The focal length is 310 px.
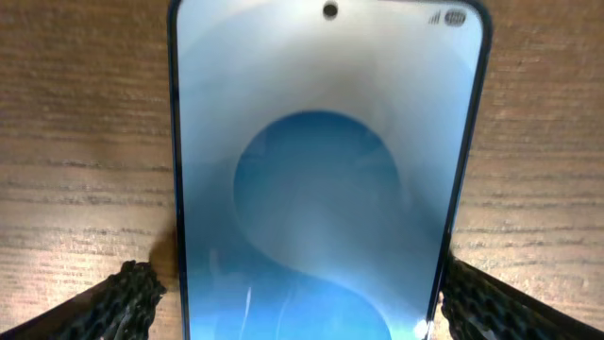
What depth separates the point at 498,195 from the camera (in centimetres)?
9.2

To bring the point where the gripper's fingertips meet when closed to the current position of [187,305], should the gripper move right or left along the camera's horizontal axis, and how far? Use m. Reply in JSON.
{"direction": "left", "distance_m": 0.036}

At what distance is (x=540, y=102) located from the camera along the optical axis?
0.085 m

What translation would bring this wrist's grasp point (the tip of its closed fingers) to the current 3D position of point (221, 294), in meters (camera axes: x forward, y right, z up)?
(0.001, -0.025, -0.005)

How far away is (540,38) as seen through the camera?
0.081 metres

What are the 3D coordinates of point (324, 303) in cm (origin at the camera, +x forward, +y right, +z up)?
(9.6, 0.7, -4.2)

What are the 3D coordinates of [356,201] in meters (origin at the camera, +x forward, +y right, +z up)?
(0.088, 0.015, -0.009)

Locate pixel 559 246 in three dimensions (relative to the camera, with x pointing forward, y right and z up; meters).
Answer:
(0.096, 0.081, -0.024)

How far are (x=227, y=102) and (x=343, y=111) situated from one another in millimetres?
31

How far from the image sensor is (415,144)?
0.084 meters

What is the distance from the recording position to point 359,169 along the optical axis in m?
0.086

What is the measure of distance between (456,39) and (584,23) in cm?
3.6

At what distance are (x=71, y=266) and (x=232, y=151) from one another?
0.069 m

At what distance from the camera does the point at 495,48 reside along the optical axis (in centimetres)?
8.2

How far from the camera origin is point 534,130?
0.087 meters

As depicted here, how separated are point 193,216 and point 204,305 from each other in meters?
0.030

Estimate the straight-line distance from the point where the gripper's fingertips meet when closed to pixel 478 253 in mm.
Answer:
57

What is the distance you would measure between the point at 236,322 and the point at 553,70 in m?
0.119

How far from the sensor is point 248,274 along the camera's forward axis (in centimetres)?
9.4

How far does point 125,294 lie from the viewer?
0.262 feet

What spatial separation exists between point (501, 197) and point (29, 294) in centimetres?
15.6

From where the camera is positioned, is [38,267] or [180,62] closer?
[180,62]

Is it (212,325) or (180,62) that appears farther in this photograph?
(212,325)
